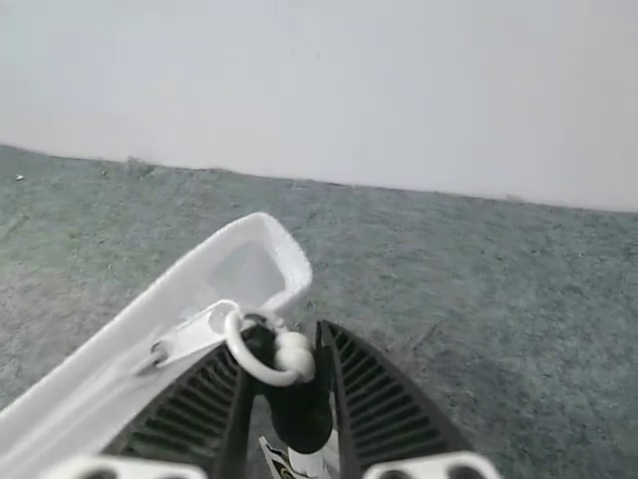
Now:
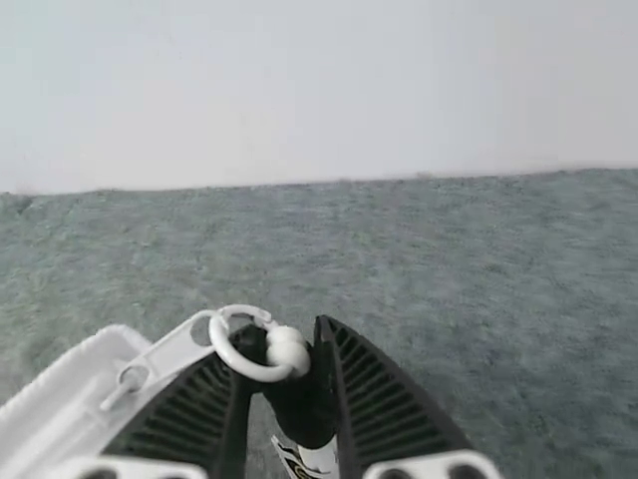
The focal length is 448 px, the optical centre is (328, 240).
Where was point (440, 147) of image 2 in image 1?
[533, 174]
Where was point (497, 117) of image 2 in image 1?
[595, 154]
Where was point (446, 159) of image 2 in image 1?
[536, 186]
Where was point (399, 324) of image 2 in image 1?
[479, 323]
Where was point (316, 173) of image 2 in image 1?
[410, 181]
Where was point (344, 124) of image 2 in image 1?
[447, 140]
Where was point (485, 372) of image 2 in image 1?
[558, 377]
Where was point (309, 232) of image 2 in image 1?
[400, 231]
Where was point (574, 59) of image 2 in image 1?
out of view
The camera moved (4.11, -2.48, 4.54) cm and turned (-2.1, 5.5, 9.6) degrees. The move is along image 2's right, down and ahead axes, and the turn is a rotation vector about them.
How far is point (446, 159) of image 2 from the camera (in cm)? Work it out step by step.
Match in image 1: (536, 186)
Lens distortion: small
Without the rotation = (536, 186) rotated by (2.1, -5.5, -9.6) degrees = (474, 142)
Shift in x = 474 − 446 = 28 px
Pixels from centre = 474 − 328 = 146 px
Depth = (focal length × move right − pixels from centre × move ahead) ÷ shift = (448 × 4.11 − 146 × 4.54) ÷ 28 = (1841.28 − 662.84) ÷ 28 = 1178.44 ÷ 28 = 42.1 cm
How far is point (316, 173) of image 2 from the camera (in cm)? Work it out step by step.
Match in image 1: (410, 181)
Lens distortion: small
Without the rotation = (410, 181) rotated by (2.1, -5.5, -9.6) degrees = (355, 156)
Shift in x = 355 − 316 = 39 px
Pixels from centre = 355 − 328 = 27 px
Depth = (focal length × move right − pixels from centre × move ahead) ÷ shift = (448 × 4.11 − 27 × 4.54) ÷ 39 = (1841.28 − 122.58) ÷ 39 = 1718.7 ÷ 39 = 44.1 cm
